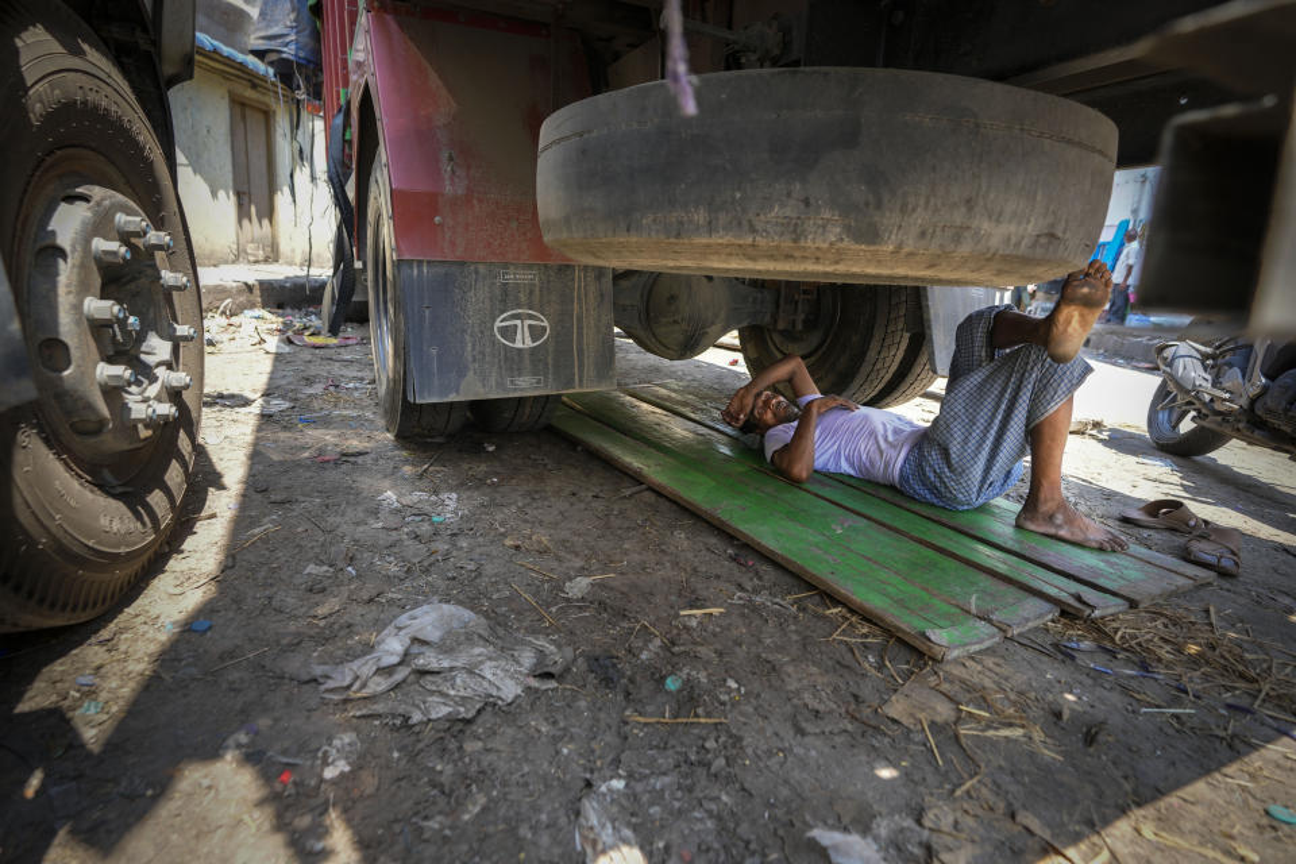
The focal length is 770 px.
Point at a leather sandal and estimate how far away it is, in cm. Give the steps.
Location: (1167, 516)
Opposite edges: (1122, 510), (1210, 524)
Span in the image = sqrt((1210 - 1122)^2 + (524 - 510)^2) = 89 px
Real span: about 22.4 cm
Depth = focal length * real span / span in the image = 770 * 22.4 / 89 = 193.8 cm
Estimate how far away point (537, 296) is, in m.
1.875
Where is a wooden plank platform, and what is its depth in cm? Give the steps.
Location: (861, 532)
Opposite edges: (554, 424), (1191, 586)
Span in the image = sqrt((1191 - 554)^2 + (586 - 424)^2) = 657 px
Real span: about 142.6 cm
Depth = focal length * real span / span in the image = 770 * 142.6 / 657 = 167.1 cm
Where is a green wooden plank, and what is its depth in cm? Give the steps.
Location: (1002, 529)
Opposite edges: (633, 392), (1184, 590)
Span in the image = sqrt((1184 - 633)^2 + (590 - 392)^2) = 585 px
Real span: about 124.2 cm
Depth = focal length * real span / span in the image = 770 * 124.2 / 585 = 163.5 cm
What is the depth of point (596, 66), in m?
1.917
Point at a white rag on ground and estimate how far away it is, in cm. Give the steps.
Location: (442, 663)
Opposite edges: (317, 677), (560, 655)
Span in the image = sqrt((560 - 317)^2 + (677 - 655)^2) = 244 px
Real span: about 38.8 cm
Depth = focal length * real span / span in the image = 770 * 38.8 / 244 = 122.4 cm
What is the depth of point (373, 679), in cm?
119.5
